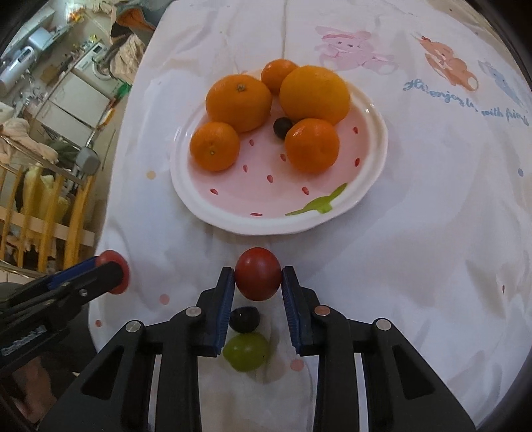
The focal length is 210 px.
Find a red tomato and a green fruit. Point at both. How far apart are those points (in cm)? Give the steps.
Red tomato: at (257, 269), depth: about 11.6 cm
Green fruit: at (246, 351), depth: about 12.0 cm
Difference across the image: about 6.2 cm
Depth difference = 12.0 - 11.6 = 0.4 cm
Distance = sqrt(difference across the image^2 + depth difference^2) = sqrt(6.2^2 + 0.4^2) = 6.2 cm
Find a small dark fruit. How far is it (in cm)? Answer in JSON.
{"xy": [244, 320], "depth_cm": 13.0}
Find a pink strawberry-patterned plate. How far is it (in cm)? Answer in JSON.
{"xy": [259, 197], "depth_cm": 17.1}
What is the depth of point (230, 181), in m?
0.183
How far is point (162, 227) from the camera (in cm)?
17.9
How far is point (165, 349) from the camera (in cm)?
5.6
